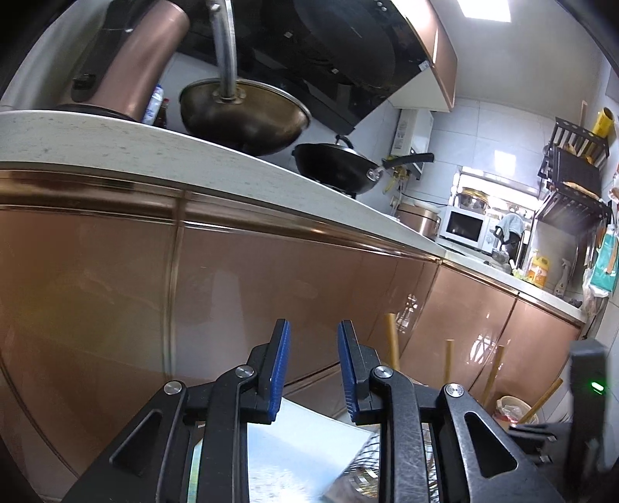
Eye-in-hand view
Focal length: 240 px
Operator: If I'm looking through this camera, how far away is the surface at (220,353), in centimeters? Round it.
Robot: About 31 centimeters
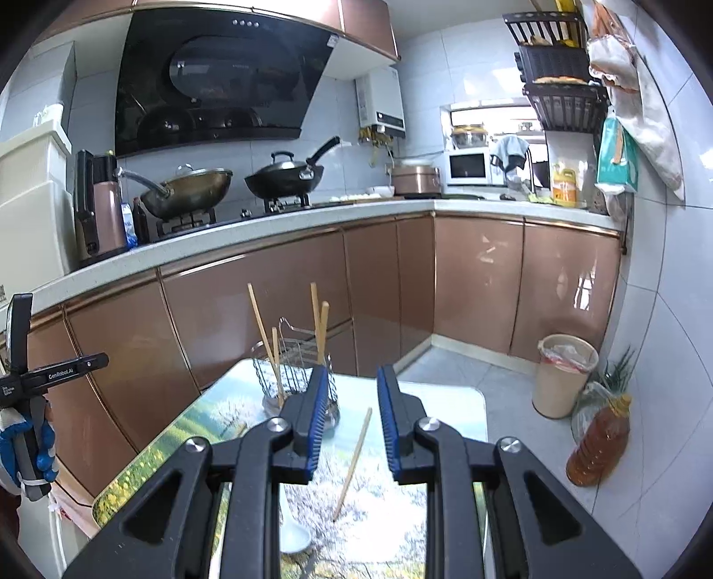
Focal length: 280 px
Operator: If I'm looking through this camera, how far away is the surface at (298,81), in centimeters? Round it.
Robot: About 90 centimeters
